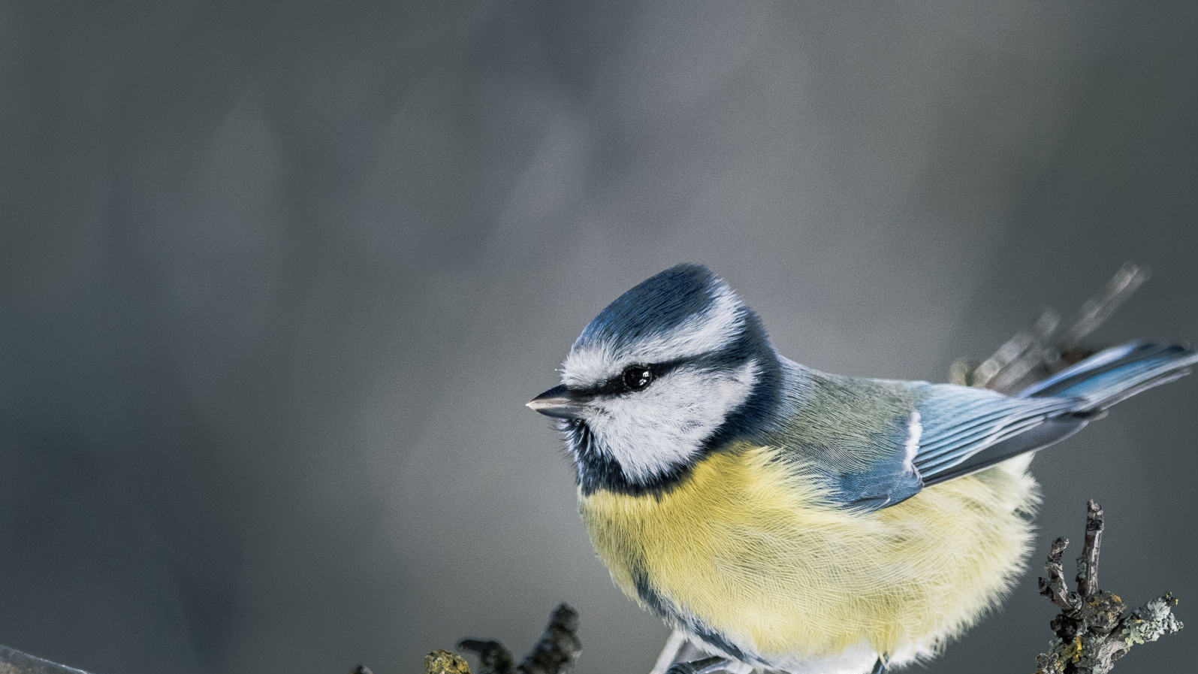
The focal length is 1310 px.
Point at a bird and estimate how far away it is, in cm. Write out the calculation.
Position in the image: (805, 490)
Edges: (574, 460), (1030, 513)
Size in the image = √((1030 - 574)² + (513 - 460)²) = 459 px
True size ≈ 6.8 cm
Distance = focal length × true size / size in the image = 1310 × 6.8 / 459 = 19.4 cm
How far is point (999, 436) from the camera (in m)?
0.222
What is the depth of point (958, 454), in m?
0.217
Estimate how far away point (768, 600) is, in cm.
18.4
